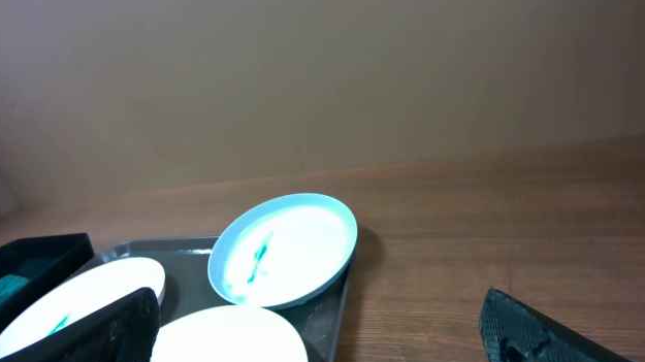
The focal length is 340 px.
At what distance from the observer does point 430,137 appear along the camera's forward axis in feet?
1.899

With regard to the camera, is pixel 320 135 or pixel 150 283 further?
pixel 320 135

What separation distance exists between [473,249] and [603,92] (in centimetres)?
34.8

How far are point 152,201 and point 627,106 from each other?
0.850 m

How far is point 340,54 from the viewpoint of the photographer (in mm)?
541

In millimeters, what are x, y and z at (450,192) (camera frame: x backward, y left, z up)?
(-482, -184, -16)

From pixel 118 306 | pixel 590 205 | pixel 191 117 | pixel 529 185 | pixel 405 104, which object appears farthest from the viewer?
pixel 191 117

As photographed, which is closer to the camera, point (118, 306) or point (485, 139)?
point (118, 306)

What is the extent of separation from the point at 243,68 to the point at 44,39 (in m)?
0.402

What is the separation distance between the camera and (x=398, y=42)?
1.692ft

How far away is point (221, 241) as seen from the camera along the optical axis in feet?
1.414

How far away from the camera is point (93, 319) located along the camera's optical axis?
0.071 metres

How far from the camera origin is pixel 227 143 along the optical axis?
0.664 metres

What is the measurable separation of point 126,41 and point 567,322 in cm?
74.4

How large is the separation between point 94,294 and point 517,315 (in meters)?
0.506

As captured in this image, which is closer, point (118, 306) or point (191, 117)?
point (118, 306)

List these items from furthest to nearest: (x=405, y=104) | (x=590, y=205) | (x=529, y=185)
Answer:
(x=405, y=104), (x=529, y=185), (x=590, y=205)

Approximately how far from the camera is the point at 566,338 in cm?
6.5

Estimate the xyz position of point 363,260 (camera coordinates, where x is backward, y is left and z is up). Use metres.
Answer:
(-0.389, -0.048, -0.092)

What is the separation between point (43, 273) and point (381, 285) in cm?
44.6

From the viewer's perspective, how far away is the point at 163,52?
0.597 metres

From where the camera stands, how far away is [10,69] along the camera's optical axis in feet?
2.232

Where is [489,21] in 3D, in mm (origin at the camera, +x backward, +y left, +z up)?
(-480, -241, 230)
